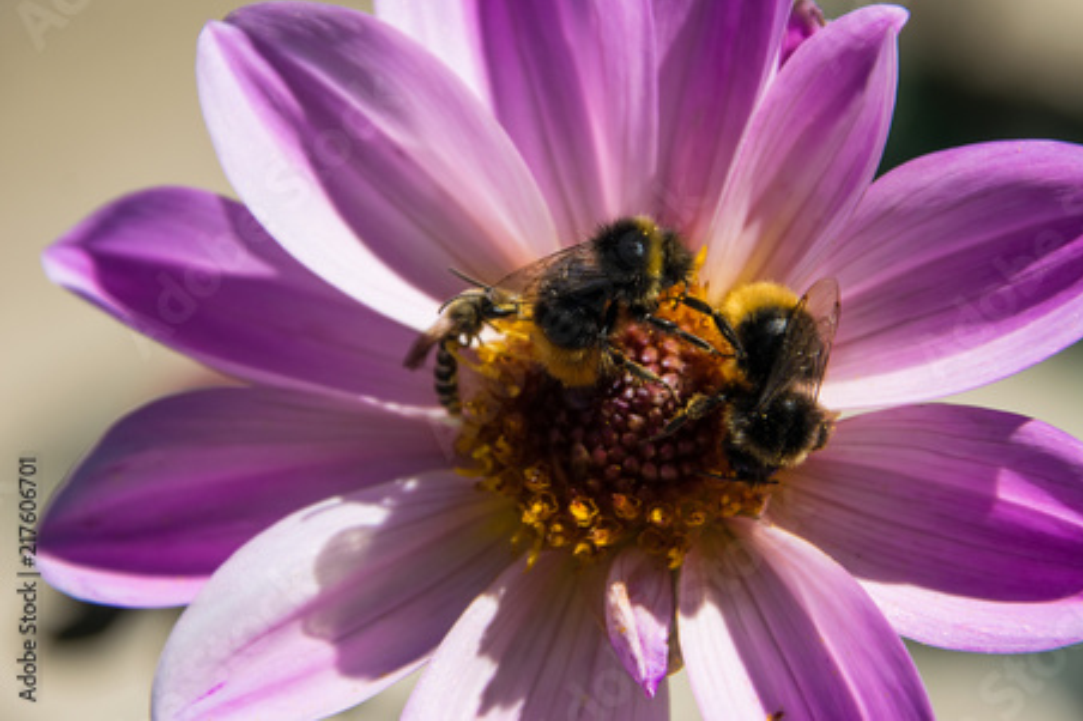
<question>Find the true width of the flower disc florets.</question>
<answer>1.8cm</answer>
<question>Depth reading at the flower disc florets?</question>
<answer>10.5cm</answer>
